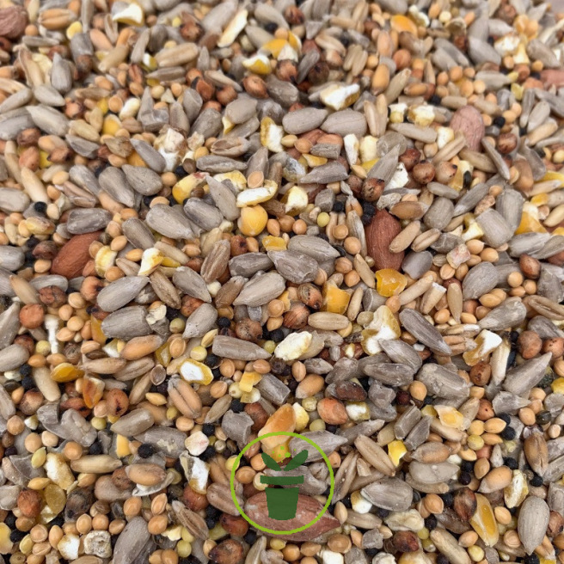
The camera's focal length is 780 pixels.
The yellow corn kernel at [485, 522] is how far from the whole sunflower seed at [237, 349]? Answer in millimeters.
56 millimeters

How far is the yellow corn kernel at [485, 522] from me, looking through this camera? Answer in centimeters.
14.5 centimeters

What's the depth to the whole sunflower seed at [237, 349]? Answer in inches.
5.8 inches

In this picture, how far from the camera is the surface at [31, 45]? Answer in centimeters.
18.1 centimeters

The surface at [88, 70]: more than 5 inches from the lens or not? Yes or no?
Yes

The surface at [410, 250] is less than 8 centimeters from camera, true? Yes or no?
No

